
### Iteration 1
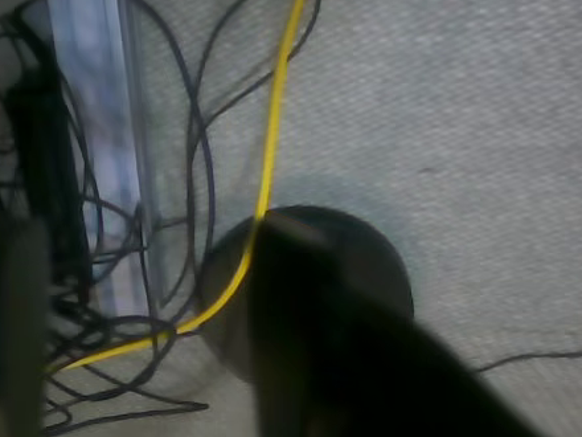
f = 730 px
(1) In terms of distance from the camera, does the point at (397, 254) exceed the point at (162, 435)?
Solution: No.
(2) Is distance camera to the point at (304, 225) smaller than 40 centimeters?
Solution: No.

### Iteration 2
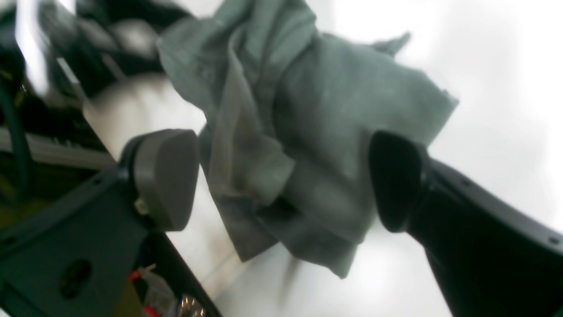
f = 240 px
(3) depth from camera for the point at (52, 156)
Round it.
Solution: 74 centimeters.

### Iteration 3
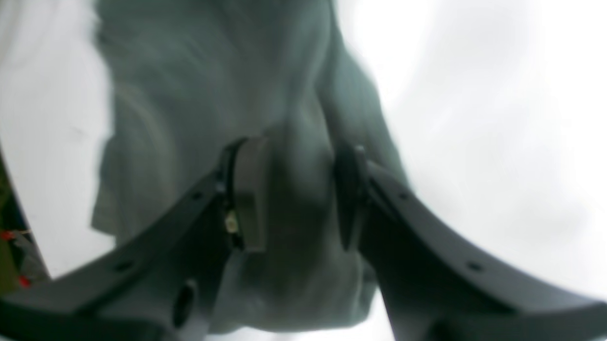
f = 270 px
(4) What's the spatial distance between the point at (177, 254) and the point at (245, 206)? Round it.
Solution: 3 centimeters.
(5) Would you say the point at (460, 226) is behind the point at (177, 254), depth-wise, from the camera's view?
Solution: Yes.
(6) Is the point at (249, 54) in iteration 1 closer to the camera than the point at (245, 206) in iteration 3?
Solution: No.
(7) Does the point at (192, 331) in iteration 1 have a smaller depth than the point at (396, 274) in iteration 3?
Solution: No.
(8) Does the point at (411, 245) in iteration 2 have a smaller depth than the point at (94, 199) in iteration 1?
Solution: Yes.
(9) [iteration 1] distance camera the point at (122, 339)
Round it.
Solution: 73 centimeters.
